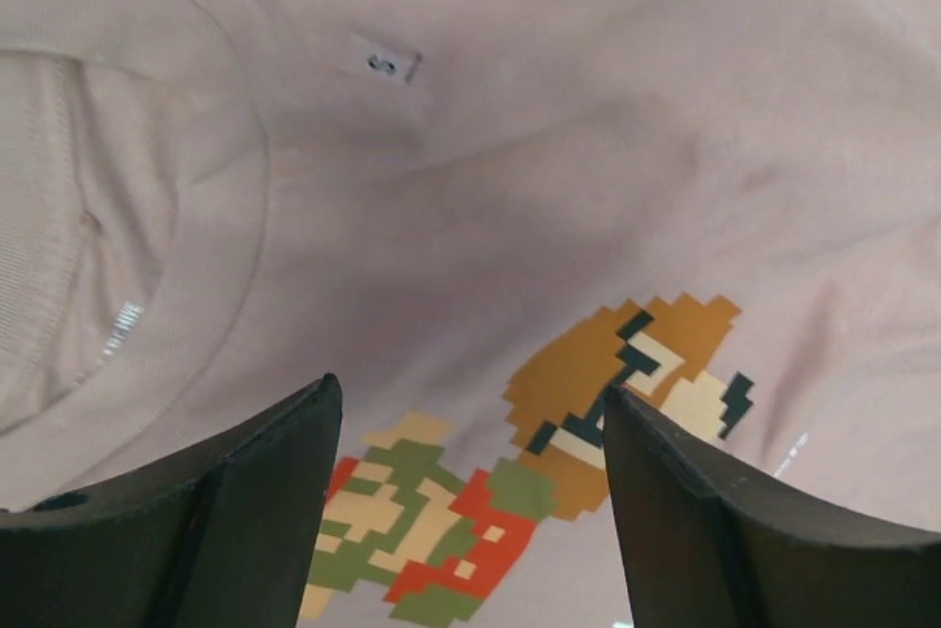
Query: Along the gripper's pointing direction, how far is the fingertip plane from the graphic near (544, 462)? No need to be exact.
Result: 0.03 m
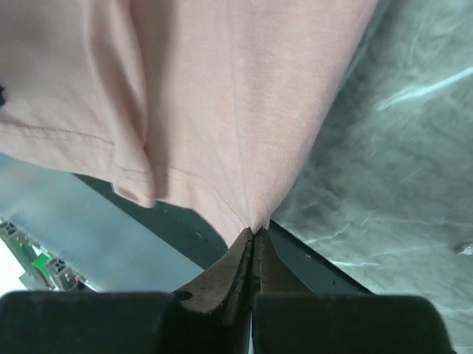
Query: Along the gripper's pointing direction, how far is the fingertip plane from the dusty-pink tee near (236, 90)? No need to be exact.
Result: 0.04 m
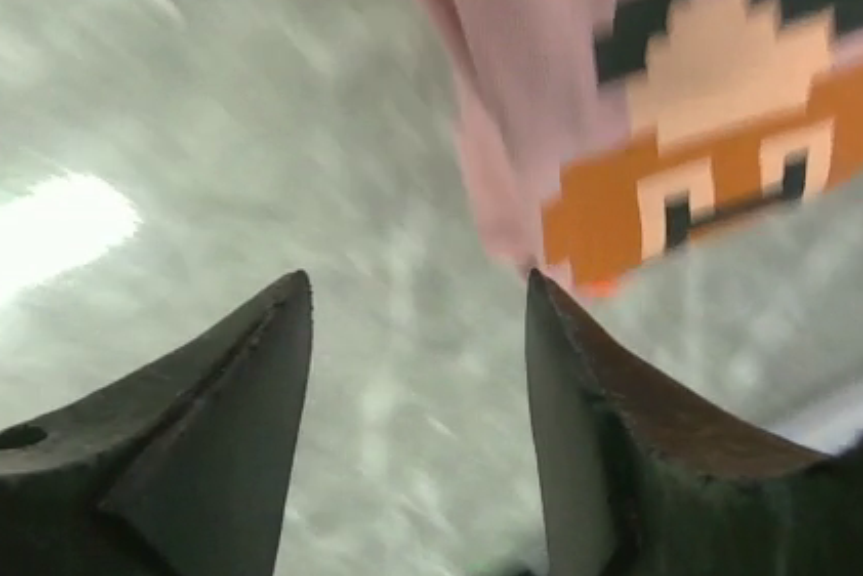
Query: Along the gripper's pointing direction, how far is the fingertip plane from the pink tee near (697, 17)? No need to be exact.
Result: 0.07 m
